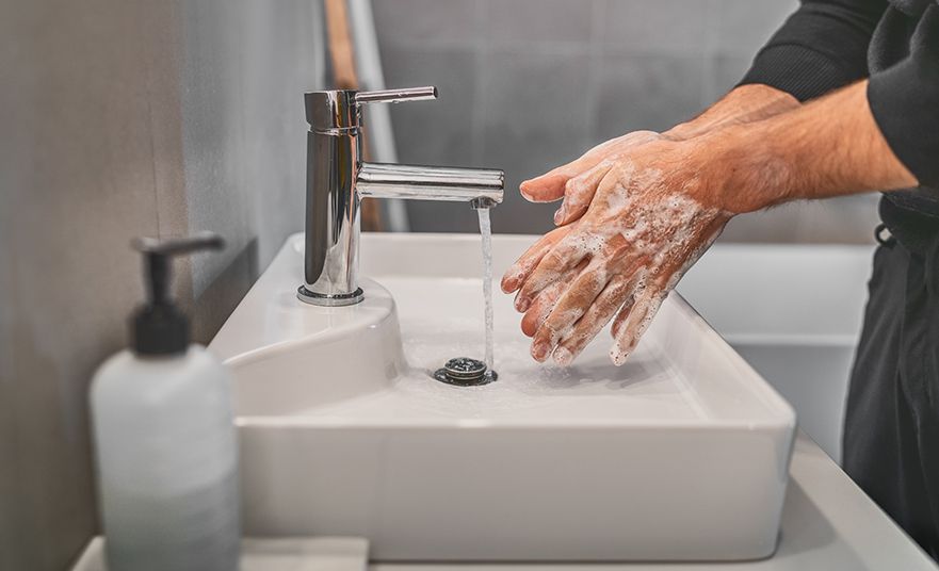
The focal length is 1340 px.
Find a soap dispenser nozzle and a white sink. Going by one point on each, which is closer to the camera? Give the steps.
Soap dispenser nozzle: pixel (159, 304), depth ~ 79.5 cm
White sink: pixel (500, 435), depth ~ 93.9 cm
Compare the depths: 79.5 < 93.9
Answer: soap dispenser nozzle
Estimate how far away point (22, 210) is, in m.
0.840
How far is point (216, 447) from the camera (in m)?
0.820
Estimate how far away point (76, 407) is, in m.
0.910
